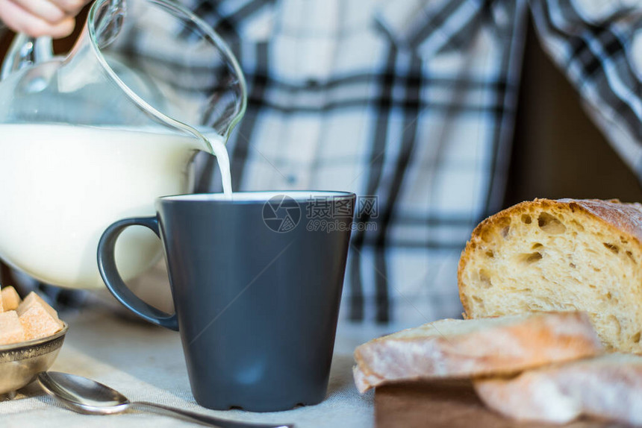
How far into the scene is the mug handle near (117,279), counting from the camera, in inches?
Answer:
Looks like 16.9 in.
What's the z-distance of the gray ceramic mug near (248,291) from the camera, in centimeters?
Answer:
Estimated at 38.2 cm.
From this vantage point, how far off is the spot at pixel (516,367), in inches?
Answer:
14.7 in.
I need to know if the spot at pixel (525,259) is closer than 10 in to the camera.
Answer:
No.
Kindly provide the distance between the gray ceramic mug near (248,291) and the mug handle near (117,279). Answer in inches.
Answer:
It comes to 3.3 in.
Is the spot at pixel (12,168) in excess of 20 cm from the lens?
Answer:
Yes.
